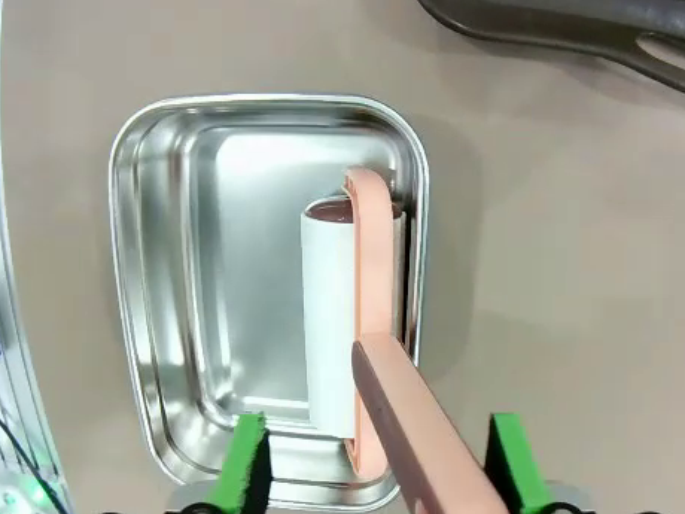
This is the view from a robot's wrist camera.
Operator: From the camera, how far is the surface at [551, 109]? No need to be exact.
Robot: 23 cm
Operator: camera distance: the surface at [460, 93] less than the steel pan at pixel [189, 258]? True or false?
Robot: true
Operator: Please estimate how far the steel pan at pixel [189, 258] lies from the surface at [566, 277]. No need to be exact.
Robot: 19 cm
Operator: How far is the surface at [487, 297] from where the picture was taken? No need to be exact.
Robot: 26 cm
